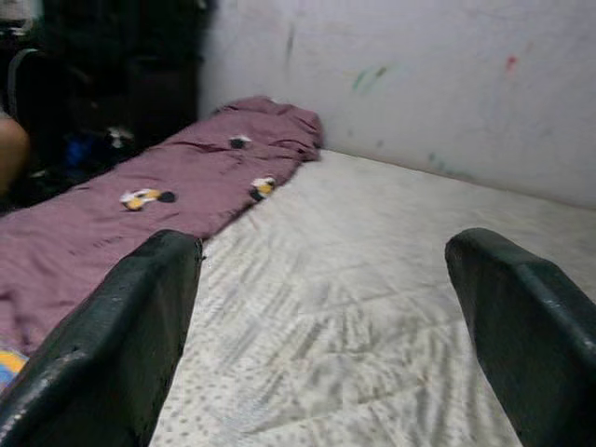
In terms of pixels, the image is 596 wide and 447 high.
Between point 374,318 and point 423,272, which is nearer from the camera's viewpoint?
point 374,318

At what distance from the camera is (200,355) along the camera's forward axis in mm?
570

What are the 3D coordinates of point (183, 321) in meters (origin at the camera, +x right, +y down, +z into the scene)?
(-0.028, 0.025, 0.093)

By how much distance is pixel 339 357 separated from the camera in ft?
1.932

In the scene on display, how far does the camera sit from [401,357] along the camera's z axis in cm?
60.0

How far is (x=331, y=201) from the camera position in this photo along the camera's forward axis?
105.1 centimetres

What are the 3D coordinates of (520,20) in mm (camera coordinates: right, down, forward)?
(625, -559, 1068)

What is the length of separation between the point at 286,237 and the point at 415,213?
1.254 ft

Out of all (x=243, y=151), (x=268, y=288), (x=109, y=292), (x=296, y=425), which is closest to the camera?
(x=109, y=292)

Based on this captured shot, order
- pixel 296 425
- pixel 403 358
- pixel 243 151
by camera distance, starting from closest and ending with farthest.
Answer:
pixel 296 425
pixel 403 358
pixel 243 151

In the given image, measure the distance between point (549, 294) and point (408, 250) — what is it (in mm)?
833

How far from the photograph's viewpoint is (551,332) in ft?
0.209

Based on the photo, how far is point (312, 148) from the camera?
4.230ft

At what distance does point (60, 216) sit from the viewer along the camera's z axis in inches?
33.36

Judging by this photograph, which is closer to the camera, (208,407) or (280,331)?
(208,407)

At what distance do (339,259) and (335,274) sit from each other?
0.178 ft

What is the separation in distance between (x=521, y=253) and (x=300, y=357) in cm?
54.4

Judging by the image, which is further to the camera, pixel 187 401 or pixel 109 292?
pixel 187 401

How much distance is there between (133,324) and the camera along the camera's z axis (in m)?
0.063

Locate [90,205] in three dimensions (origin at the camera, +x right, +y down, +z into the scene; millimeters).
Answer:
(-489, -32, 898)

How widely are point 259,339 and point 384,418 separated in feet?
0.706

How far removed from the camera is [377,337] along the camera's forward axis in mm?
631
